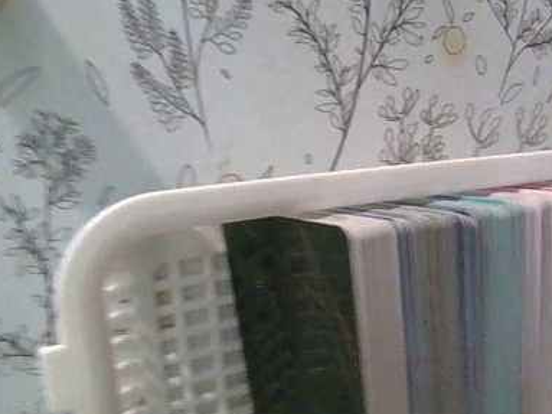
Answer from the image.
How far off is the spot at (19, 410) from whoever took this picture? Use centimeters. Tell me briefly.
Answer: The spot at (19, 410) sits about 15.2 centimetres away.
How far is the spot at (291, 91) from where the picture was taken? Use centimeters. Tell me briefly.
Answer: Depth: 16.7 centimetres.
need distance the spot at (529, 134) to the spot at (291, 91)
Use centimeters. Tell me briefly.
Answer: Approximately 9.6 centimetres.
Distance of the spot at (529, 134) from the lens? Use centimeters. Tell me briefly.
Answer: Close to 20.2 centimetres.
Is the spot at (453, 140) further back in the scene than the spot at (61, 87)?
Answer: yes
